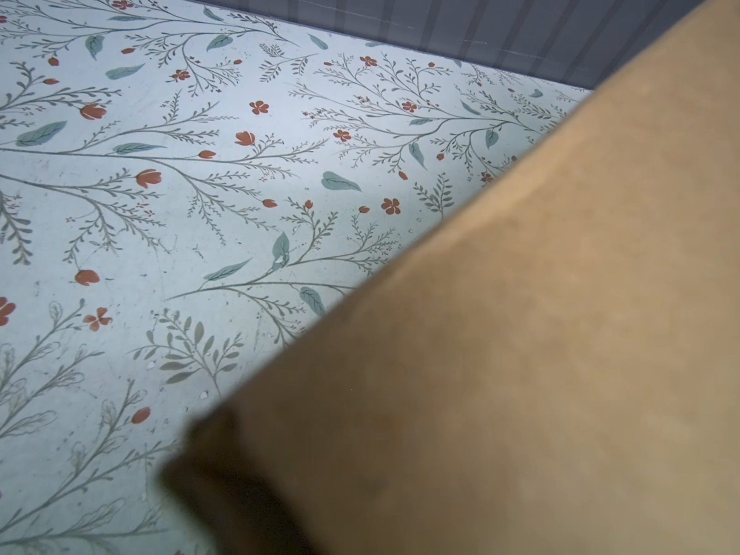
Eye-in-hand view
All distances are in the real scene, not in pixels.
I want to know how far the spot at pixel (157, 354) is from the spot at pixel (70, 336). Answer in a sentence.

Going straight from the spot at pixel (157, 354) to the spot at pixel (70, 336) covers 42 millimetres.

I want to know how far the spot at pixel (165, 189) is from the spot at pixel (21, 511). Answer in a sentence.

Going straight from the spot at pixel (165, 189) to the spot at pixel (21, 511) covers 167 millimetres.

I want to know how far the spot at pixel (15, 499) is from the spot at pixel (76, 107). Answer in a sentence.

Going straight from the spot at pixel (15, 499) to the spot at pixel (76, 107) covers 234 millimetres.

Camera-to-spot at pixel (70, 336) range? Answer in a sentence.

Looking through the camera, the spot at pixel (70, 336) is about 160 millimetres away.

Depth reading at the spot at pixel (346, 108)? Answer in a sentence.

The distance between the lens and the spot at pixel (346, 108) is 296 millimetres.

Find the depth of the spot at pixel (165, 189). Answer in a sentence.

From the viewpoint of this photo, the spot at pixel (165, 189) is 213 millimetres away.

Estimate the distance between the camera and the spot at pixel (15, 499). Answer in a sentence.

The distance from the camera to the spot at pixel (15, 499) comes out to 129 millimetres.

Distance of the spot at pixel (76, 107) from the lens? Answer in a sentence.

The distance from the camera to the spot at pixel (76, 107) comes out to 229 millimetres.

